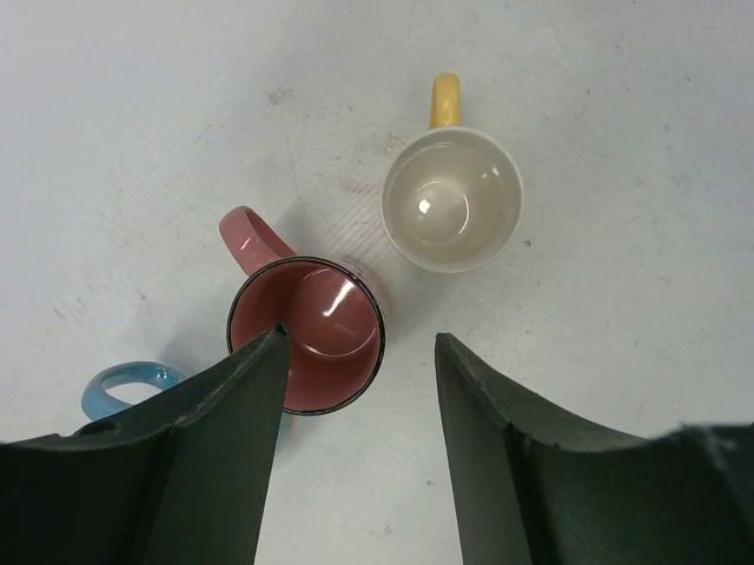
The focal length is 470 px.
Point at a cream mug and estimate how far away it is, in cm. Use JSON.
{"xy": [451, 206], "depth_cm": 35.0}
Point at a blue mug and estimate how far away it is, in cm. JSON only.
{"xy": [100, 405], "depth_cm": 27.5}
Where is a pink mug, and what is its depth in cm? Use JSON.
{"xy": [328, 303], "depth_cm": 35.5}
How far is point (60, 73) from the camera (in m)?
0.361
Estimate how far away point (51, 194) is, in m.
0.369
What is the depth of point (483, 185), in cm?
28.6
